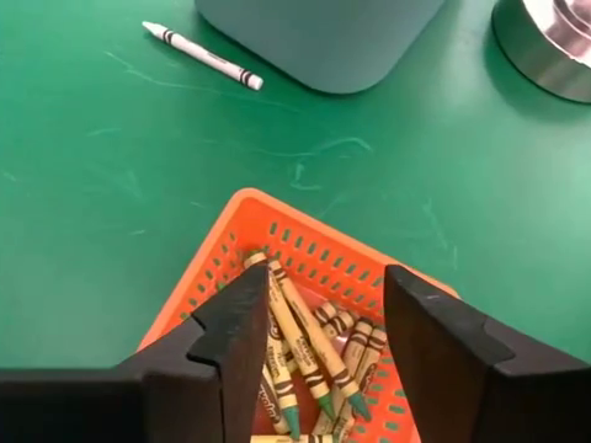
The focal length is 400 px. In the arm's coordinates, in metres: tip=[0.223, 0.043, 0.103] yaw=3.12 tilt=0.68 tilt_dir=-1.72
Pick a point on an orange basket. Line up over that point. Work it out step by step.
Orange basket: pixel (312, 251)
Where the gripper would land: (297, 314)
Error right in the image ≈ 0.005 m
Error up in the image ≈ 0.028 m
Image right, in the arm's axes = (cos(yaw), sin(yaw)) = (cos(3.12), sin(3.12)) = (-1.000, 0.022)
Image up, in the arm's axes = (-sin(yaw), cos(yaw)) = (-0.022, -1.000)
Move = error right * image right + error up * image up = 0.005 * (-1.000, 0.022) + 0.028 * (-0.022, -1.000) = (-0.006, -0.028) m
Target = tip + move = (0.223, 0.043) + (-0.006, -0.028) = (0.217, 0.015) m
Length of the move = sqrt((-0.006)^2 + (-0.028)^2) = 0.029 m
Lined up to begin with (within 0.02 m)? 0.029 >= 0.02, so no
